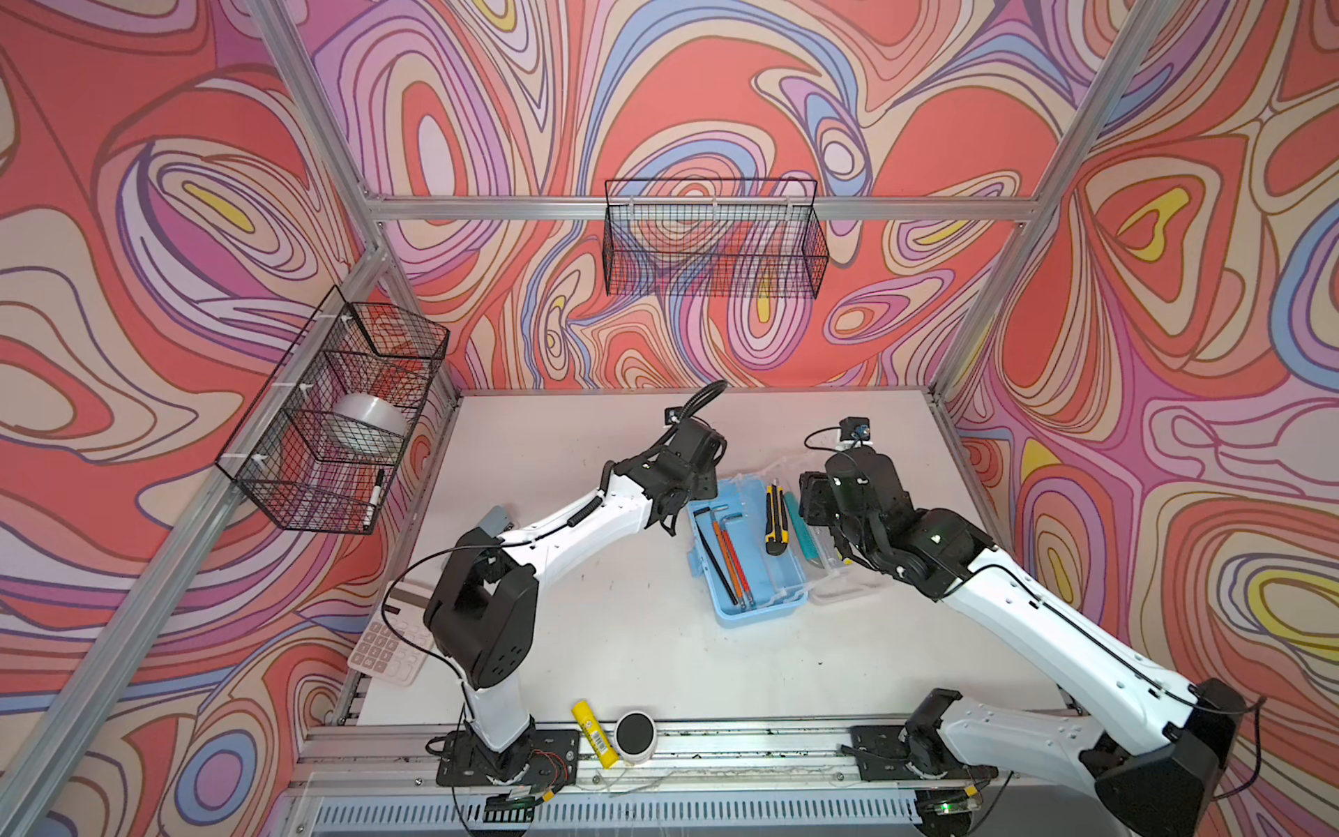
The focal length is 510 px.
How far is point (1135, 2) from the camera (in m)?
0.719
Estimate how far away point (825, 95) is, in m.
0.826
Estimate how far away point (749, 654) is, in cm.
84.9
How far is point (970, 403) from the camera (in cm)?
117.3
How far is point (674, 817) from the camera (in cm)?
70.4
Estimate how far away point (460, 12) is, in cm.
73.5
